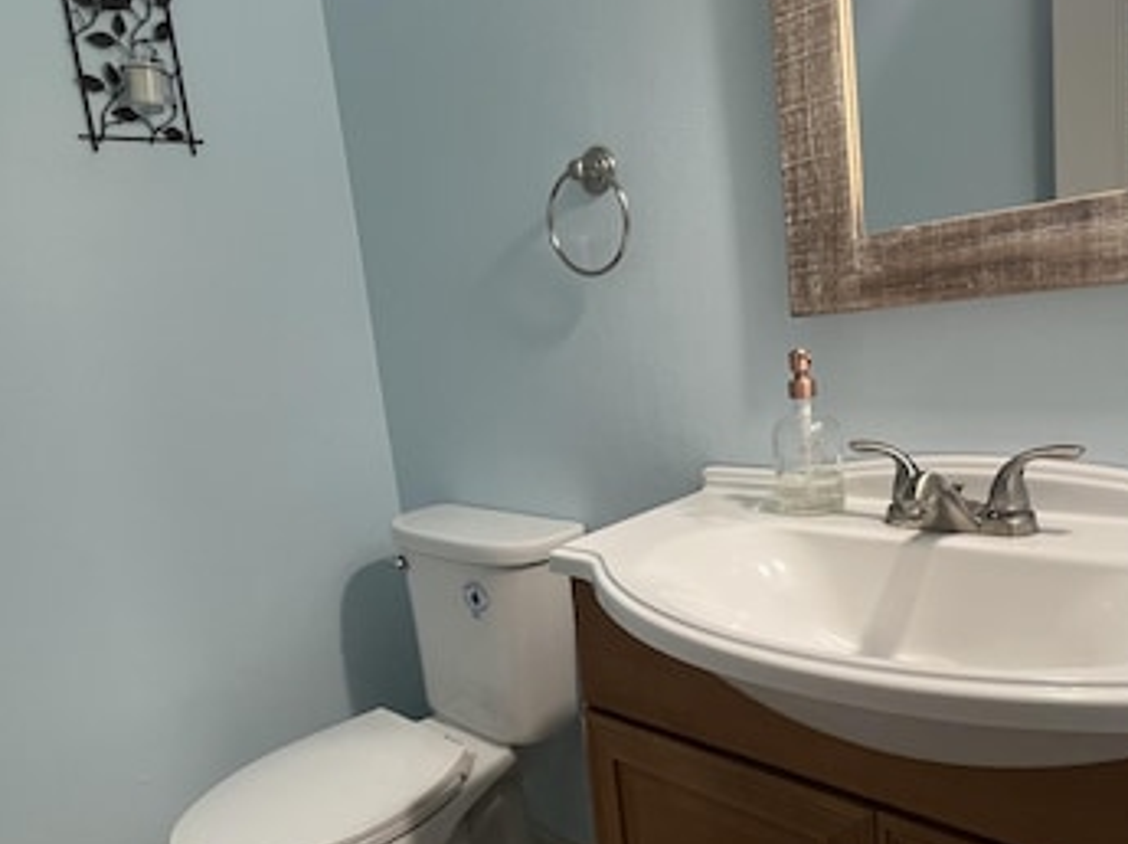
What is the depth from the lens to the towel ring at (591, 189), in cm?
131.4
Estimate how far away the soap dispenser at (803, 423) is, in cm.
110.8
